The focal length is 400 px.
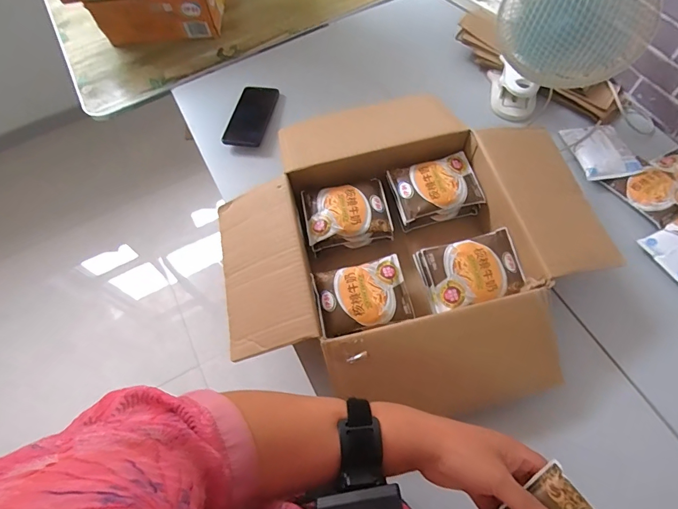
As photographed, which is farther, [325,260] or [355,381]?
[325,260]

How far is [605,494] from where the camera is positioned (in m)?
0.52

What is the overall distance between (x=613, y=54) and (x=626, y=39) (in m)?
0.03

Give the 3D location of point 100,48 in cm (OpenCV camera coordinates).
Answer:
(-57.0, -49.1, 95.6)

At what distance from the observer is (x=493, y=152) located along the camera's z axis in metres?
0.62

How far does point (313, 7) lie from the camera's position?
0.96m

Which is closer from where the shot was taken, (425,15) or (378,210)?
(378,210)

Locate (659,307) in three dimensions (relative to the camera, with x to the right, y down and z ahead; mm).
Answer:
(498, 83, 623)

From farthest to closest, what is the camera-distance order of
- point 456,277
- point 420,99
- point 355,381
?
point 420,99 > point 456,277 > point 355,381

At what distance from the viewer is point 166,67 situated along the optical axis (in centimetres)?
90.6

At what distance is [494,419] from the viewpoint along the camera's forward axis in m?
0.53

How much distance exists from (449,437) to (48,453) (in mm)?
282

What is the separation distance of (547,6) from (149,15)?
0.78m

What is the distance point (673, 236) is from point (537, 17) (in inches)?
15.95

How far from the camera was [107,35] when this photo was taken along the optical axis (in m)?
0.88

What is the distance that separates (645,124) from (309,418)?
33.02 inches

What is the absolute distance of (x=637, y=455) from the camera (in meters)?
0.53

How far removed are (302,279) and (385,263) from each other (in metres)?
0.13

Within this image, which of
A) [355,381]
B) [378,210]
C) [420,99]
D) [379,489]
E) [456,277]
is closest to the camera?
[379,489]

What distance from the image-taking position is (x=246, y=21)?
0.96 meters

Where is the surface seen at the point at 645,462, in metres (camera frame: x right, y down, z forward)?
(0.401, 0.272, 0.523)

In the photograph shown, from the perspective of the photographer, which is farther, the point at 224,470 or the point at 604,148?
the point at 604,148

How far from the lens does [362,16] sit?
92.9 cm
